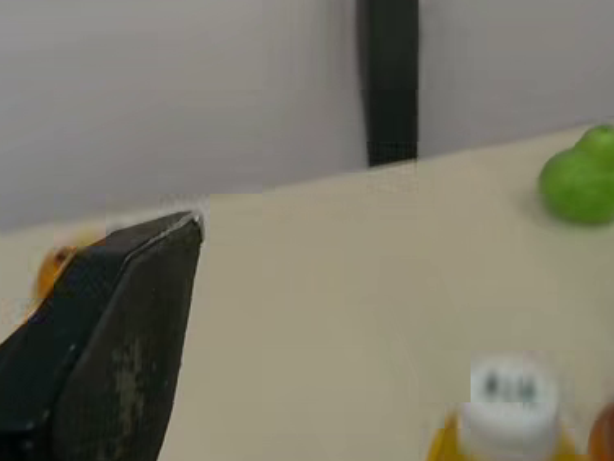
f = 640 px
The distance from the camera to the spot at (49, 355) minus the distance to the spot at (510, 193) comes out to -0.508 m.
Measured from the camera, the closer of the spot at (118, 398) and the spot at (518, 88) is the spot at (118, 398).
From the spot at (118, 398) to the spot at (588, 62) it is 0.865 m.
